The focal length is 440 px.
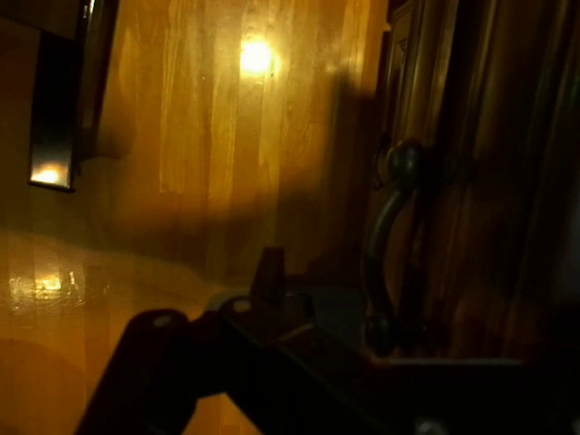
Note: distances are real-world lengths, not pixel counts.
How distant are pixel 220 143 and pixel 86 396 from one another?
2.207 feet

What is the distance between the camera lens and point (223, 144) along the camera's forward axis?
94.7cm

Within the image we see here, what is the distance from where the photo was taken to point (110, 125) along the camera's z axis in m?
0.924

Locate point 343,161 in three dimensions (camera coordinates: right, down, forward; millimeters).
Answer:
(119, -123, 971)

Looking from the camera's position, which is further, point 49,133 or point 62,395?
point 62,395

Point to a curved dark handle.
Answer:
(377, 241)

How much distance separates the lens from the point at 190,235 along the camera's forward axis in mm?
990

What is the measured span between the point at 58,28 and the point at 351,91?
53.8 cm

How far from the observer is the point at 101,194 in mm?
956

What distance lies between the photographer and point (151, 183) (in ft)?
3.141

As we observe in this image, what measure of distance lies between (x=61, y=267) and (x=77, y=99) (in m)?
0.396

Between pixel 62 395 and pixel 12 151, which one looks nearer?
pixel 12 151

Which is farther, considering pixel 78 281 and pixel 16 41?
pixel 78 281

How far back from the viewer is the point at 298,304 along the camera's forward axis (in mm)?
897

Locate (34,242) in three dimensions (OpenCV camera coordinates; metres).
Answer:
(-0.537, 0.053, 0.970)

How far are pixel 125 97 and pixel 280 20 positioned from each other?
1.138ft

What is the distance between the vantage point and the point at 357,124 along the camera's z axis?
37.53 inches

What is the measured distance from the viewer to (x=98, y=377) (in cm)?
105.6
